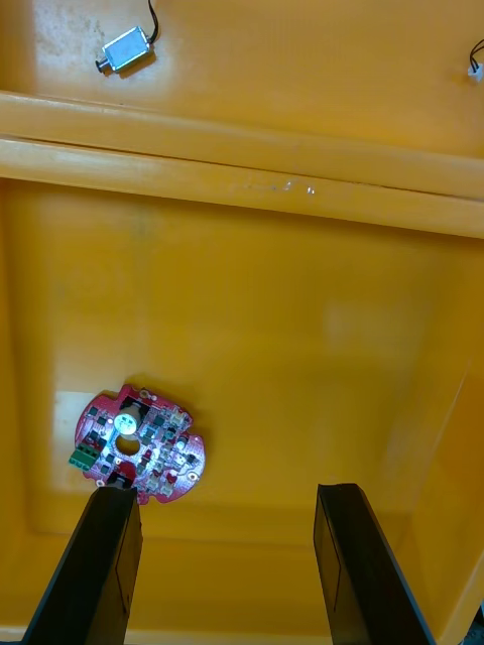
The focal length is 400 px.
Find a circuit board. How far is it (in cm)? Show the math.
Pixel: (138, 456)
Edges: (79, 419), (202, 471)
Span in pixels = √((202 − 79)² + (471 − 419)²) = 134 px
Real span ≈ 9.1 cm
Depth = focal length × real span ÷ span in pixels = 400 × 9.1 ÷ 134 = 27.2 cm
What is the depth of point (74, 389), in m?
0.262
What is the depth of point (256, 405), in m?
0.272
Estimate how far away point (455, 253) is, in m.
0.238
